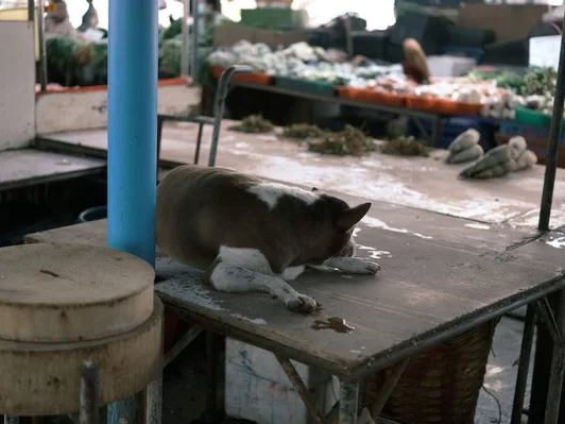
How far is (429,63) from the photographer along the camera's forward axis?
11.9 metres

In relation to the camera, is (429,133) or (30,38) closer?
(30,38)

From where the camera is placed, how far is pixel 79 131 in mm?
7398

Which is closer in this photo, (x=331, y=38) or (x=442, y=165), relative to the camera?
(x=442, y=165)

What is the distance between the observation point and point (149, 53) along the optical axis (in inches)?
116

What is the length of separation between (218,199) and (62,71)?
22.9ft

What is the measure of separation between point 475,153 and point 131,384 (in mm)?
4924

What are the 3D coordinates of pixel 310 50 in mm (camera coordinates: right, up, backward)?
(422, 2422, -12066)

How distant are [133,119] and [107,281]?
0.69m

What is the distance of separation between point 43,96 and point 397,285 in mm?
4677

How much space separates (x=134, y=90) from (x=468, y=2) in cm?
1166

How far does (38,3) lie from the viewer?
21.9 ft

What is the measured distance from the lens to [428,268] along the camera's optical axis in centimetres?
360

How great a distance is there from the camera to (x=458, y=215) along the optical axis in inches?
197

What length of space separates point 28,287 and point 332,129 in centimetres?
823

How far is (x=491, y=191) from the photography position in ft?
19.2

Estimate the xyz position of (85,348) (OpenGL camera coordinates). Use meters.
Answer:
(-0.58, -0.40, -2.35)

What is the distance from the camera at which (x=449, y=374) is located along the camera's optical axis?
3988 millimetres

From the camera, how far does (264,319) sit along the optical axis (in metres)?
2.82

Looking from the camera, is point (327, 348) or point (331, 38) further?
point (331, 38)

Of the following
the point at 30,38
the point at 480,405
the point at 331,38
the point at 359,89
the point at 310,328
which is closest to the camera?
the point at 310,328

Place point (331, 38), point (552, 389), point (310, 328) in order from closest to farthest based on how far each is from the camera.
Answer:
point (310, 328)
point (552, 389)
point (331, 38)

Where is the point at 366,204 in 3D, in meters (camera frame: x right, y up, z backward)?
(0.34, 0.03, -3.24)
